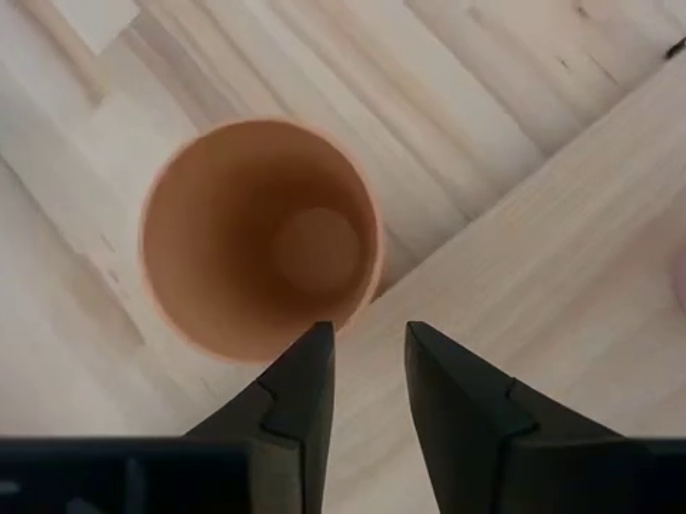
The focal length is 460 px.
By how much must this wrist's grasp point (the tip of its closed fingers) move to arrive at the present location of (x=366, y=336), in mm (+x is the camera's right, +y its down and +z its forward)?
(3, 20, 119)

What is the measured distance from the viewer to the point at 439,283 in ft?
0.739

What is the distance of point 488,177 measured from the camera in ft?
0.875

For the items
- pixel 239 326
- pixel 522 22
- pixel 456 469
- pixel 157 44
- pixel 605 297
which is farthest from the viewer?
pixel 157 44

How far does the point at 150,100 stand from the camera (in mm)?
291

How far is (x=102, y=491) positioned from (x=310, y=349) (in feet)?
0.176

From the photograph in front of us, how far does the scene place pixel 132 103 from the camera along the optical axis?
0.292 meters

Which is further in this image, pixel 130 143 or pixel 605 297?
pixel 130 143

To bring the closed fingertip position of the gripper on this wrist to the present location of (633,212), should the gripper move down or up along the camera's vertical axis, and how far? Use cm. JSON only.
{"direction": "up", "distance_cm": 4.0}

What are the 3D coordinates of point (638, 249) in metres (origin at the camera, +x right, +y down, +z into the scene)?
(0.137, -0.004, 0.215)

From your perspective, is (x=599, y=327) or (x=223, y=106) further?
(x=223, y=106)

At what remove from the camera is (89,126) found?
295 mm

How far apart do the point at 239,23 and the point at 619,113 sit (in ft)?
0.720

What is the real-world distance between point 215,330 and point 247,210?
0.075m

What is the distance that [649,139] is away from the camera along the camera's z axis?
0.216 m

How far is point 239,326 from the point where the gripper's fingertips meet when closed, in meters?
0.089

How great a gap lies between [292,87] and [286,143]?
11.8cm

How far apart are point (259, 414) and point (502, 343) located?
18.2 cm

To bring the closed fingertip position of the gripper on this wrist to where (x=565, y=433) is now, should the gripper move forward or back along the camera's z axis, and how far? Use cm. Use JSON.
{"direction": "back", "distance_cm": 4.9}

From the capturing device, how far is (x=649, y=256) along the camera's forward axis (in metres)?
0.215

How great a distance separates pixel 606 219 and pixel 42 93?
0.345m

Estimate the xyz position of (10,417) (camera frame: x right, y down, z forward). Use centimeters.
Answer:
(-22.1, 10.7, 29.8)

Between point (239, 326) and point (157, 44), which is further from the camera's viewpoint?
point (157, 44)

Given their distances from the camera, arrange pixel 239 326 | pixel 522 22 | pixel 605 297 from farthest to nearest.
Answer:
pixel 522 22, pixel 605 297, pixel 239 326

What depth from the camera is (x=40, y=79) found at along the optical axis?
30.0cm

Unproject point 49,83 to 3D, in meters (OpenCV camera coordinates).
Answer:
(-0.194, -0.115, 0.299)

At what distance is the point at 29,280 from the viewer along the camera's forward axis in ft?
0.979
